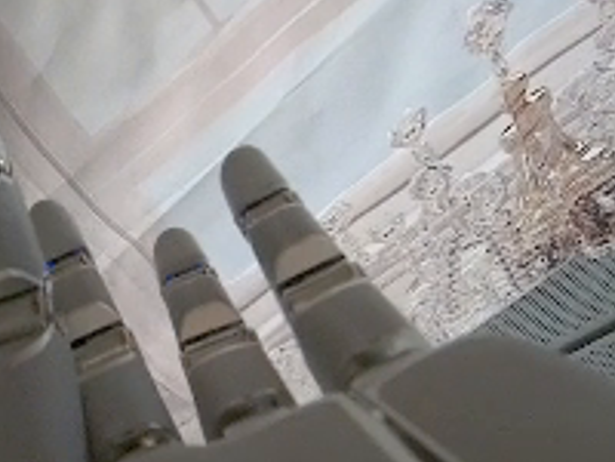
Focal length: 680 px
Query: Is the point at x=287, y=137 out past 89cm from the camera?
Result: No
